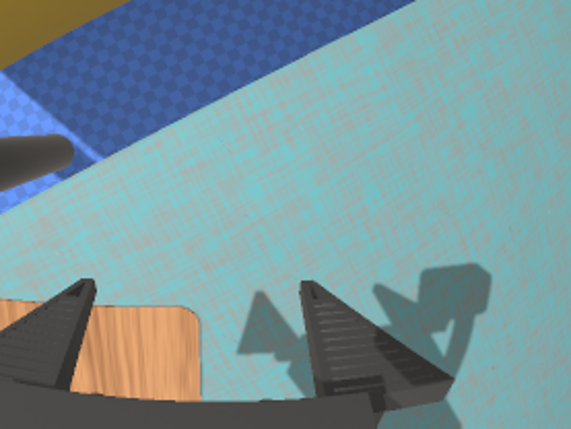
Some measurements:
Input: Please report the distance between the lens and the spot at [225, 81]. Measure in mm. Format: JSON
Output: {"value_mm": 1025}
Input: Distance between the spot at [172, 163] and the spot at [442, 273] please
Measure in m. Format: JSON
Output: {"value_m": 0.194}
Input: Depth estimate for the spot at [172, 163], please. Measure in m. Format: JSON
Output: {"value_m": 0.230}
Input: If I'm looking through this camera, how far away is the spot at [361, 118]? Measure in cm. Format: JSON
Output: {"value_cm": 25.3}
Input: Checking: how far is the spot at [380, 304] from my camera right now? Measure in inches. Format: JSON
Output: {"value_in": 11.1}
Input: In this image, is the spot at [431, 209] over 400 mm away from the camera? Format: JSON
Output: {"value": false}
